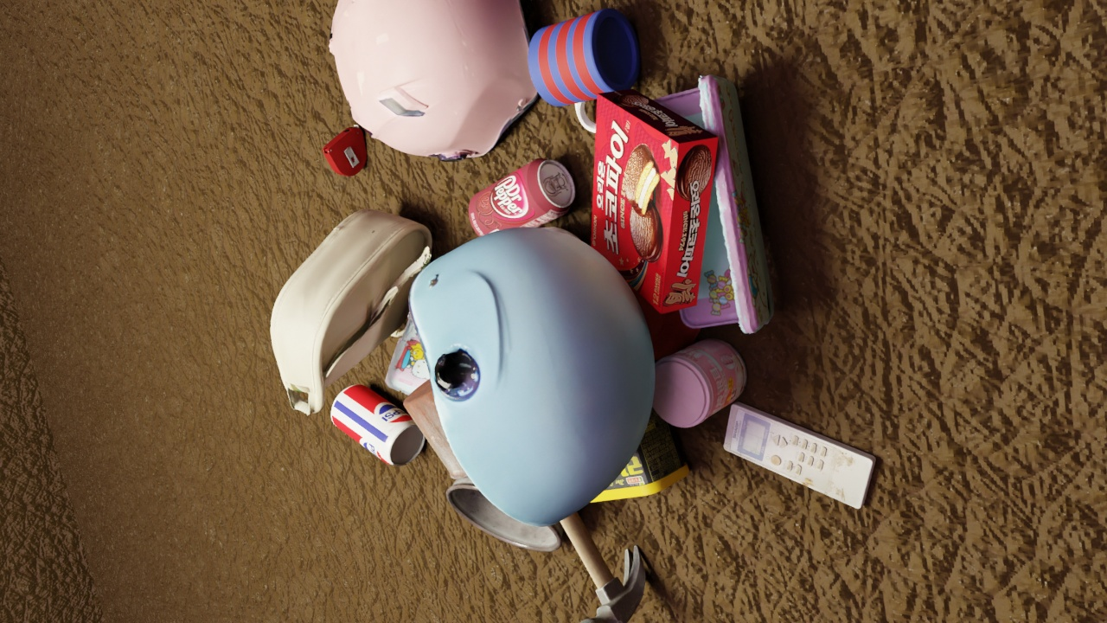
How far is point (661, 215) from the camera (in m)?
0.673
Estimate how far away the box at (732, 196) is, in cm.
67.9
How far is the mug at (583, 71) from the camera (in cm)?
74.9
